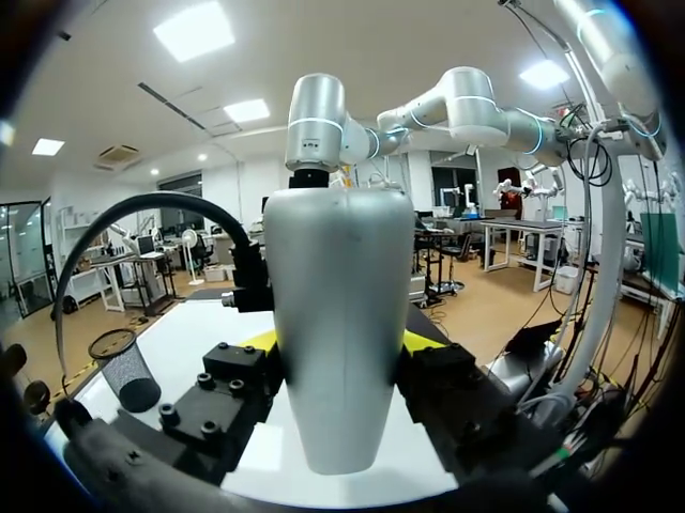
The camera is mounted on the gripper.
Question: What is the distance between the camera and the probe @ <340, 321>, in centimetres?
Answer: About 7.3 centimetres.

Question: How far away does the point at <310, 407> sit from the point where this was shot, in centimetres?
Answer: About 8.3 centimetres.

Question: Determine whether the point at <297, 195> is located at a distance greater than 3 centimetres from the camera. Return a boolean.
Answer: True

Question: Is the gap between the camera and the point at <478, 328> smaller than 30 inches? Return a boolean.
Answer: False

